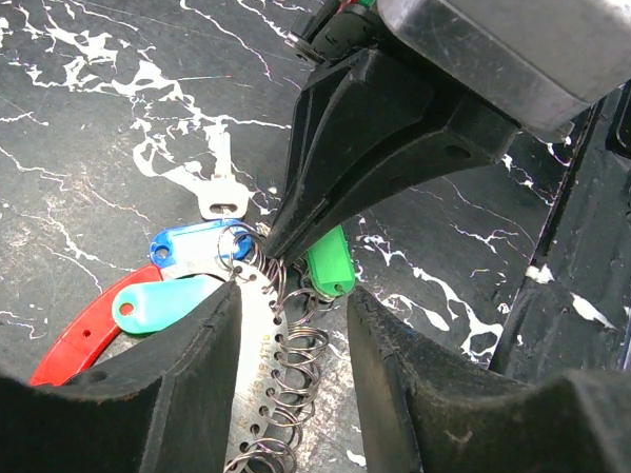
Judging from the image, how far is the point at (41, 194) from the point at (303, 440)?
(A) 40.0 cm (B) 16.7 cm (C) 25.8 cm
B
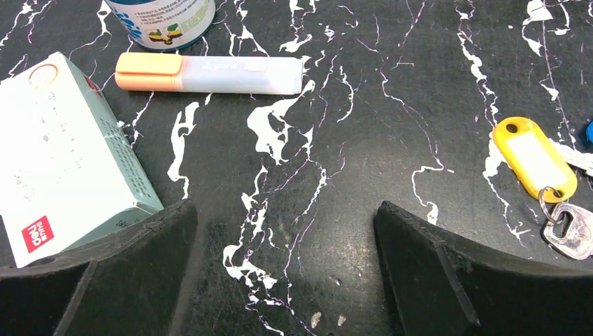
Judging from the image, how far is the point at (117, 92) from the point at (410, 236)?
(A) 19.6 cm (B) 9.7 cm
A
